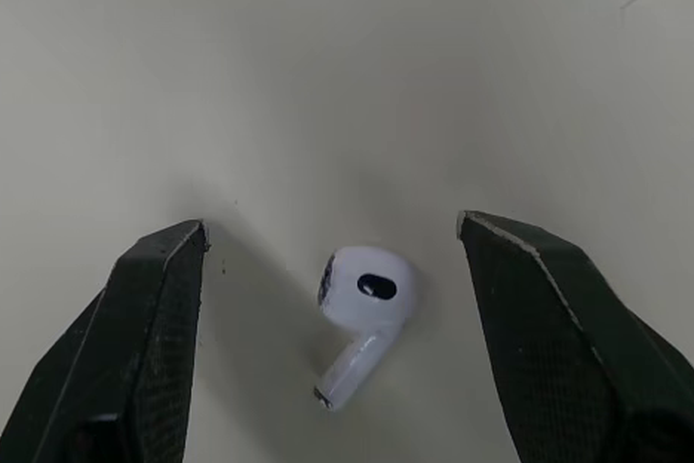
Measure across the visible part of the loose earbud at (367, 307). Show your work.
Real size ≈ 2.4 cm
Edges: (366, 379), (368, 247)
Apparent size = √((368 − 366)² + (379 − 247)²) = 132 px
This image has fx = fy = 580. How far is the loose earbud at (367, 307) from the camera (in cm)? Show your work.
Depth = focal length × real size / apparent size = 580 × 2.4 / 132 = 10.5 cm
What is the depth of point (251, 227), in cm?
10.5
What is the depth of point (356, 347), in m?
0.103
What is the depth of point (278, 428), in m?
0.106
